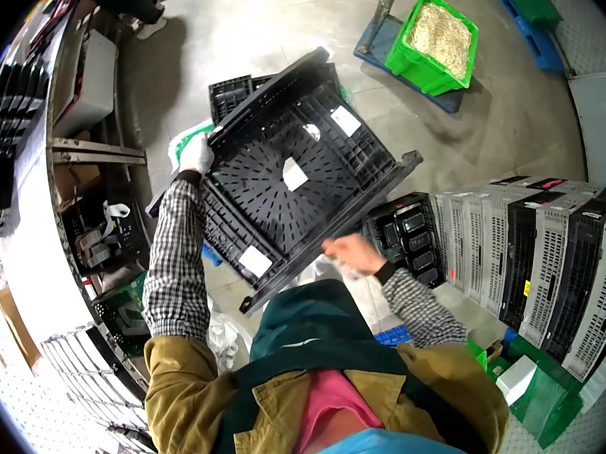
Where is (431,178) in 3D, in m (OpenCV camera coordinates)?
(0.827, -0.319, 1.334)

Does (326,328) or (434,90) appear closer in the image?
(326,328)

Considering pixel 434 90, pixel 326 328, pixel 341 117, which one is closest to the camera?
pixel 326 328

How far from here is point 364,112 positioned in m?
1.176

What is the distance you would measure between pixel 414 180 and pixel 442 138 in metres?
0.390

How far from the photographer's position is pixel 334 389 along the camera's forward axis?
0.718 ft

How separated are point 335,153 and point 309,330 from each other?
471mm

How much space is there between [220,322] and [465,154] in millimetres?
2013

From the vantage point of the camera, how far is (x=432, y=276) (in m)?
1.321

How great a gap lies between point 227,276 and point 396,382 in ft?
4.219

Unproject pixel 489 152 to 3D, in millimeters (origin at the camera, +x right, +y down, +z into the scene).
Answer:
(1409, -582, 1293)

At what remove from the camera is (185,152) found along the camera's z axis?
16.72 inches

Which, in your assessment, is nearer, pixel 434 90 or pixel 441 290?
pixel 434 90

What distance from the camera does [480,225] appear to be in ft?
2.961

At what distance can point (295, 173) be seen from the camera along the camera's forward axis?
0.642 metres

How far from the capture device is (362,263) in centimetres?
44.7

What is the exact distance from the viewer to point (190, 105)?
41.99 inches

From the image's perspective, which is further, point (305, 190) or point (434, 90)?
point (434, 90)

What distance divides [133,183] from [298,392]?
1.326m

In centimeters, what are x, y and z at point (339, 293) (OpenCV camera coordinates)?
(11.7, 21.6, 73.7)

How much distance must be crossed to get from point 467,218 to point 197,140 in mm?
1217

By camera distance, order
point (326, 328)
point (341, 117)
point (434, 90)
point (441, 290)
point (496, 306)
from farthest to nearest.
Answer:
point (441, 290)
point (434, 90)
point (496, 306)
point (341, 117)
point (326, 328)

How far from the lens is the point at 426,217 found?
47.00 inches
